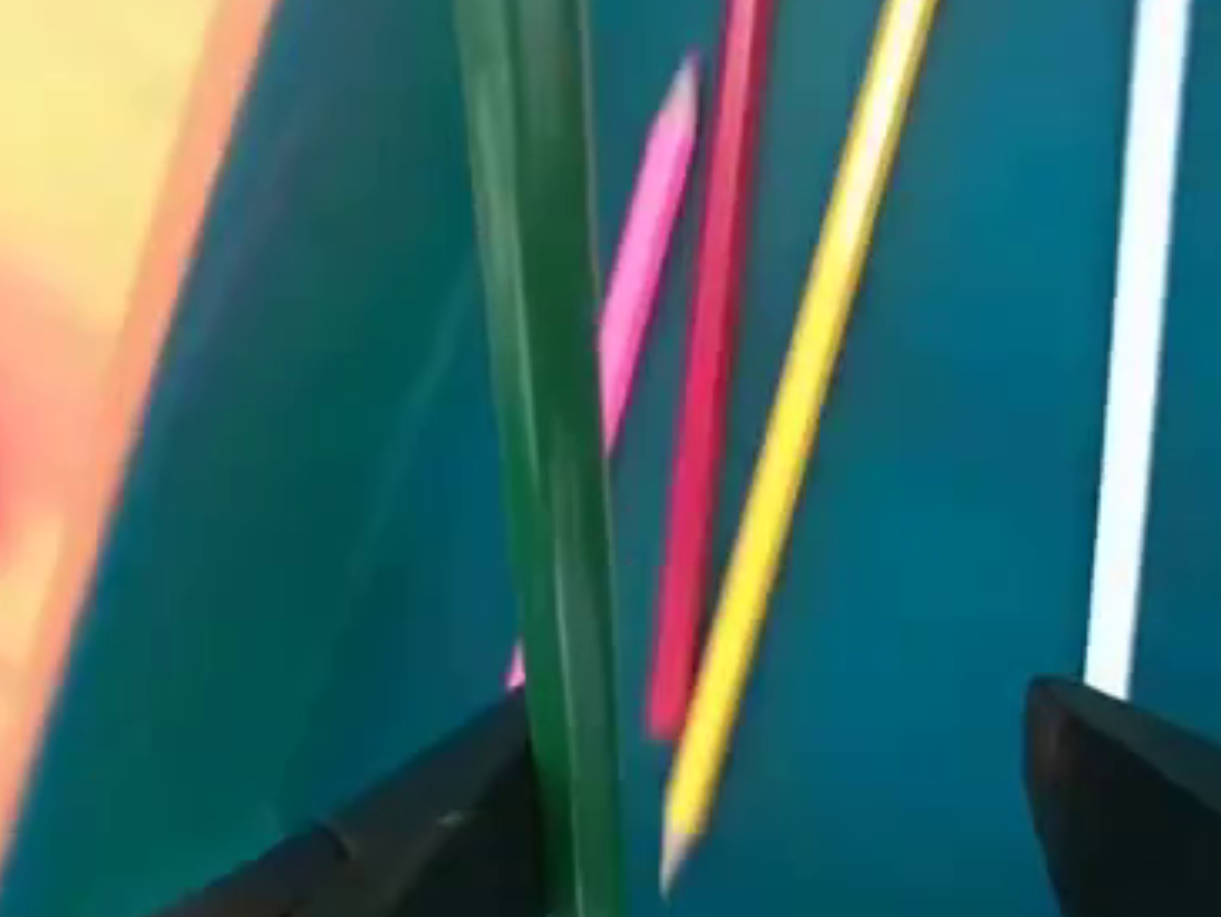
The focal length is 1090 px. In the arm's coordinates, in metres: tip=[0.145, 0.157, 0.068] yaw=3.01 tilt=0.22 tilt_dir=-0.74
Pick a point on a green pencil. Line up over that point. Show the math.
Green pencil: pixel (563, 727)
Going straight down, the gripper lands at: (836, 533)
Offset right in the image: about -0.016 m
Offset up in the image: about 0.007 m, after correcting for the viewing angle (in raw pixels, the point is below the landing spot)
Image right, in the arm's axes = (cos(yaw), sin(yaw)) = (cos(3.01), sin(3.01)) = (-0.991, 0.131)
Image up, in the arm's axes = (-sin(yaw), cos(yaw)) = (-0.131, -0.991)
Move = offset right * image right + offset up * image up = -0.016 * (-0.991, 0.131) + 0.007 * (-0.131, -0.991) = (0.015, -0.009) m
Target = tip + move = (0.145, 0.157) + (0.015, -0.009) = (0.160, 0.148) m
Length of the move = sqrt(0.015^2 + (-0.009)^2) = 0.017 m
Lined up to begin with (within 0.02 m)? 0.017 < 0.02, so yes
